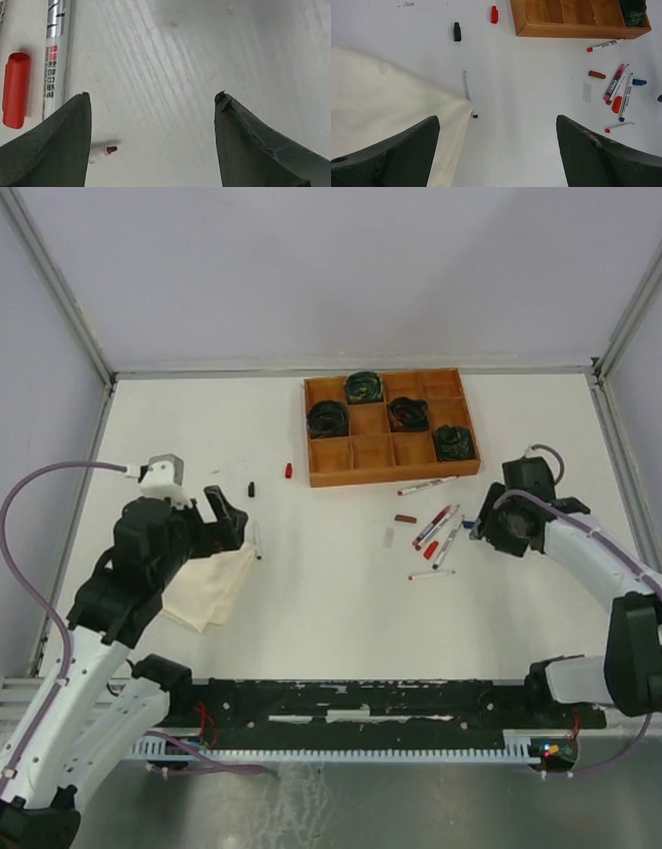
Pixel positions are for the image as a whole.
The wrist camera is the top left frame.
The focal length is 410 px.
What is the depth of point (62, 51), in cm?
20.0
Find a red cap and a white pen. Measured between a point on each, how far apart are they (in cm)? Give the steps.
Red cap: pixel (16, 91), depth ≈ 21.2 cm
White pen: pixel (58, 9), depth ≈ 19.0 cm
Gap across the image ≈ 4.9 cm
Depth gap = 21.2 - 19.0 = 2.2 cm
Distance = √(gap across the image² + depth gap²) = √(4.9² + 2.2²) = 5.4 cm
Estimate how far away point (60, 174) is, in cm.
9.8
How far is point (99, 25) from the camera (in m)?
0.195
